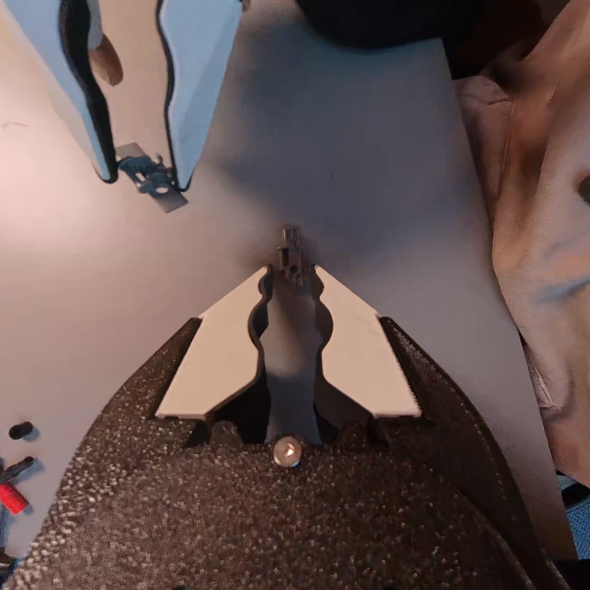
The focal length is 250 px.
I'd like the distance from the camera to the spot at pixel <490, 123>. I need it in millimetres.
191
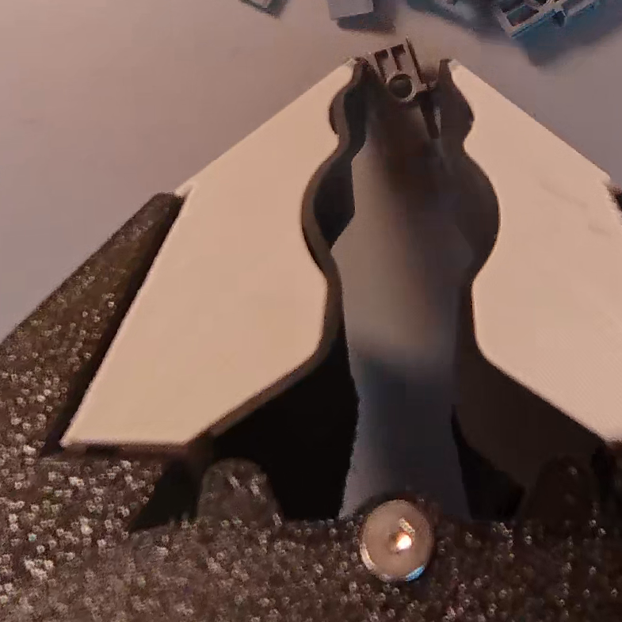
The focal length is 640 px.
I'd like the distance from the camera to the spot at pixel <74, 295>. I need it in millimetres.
87
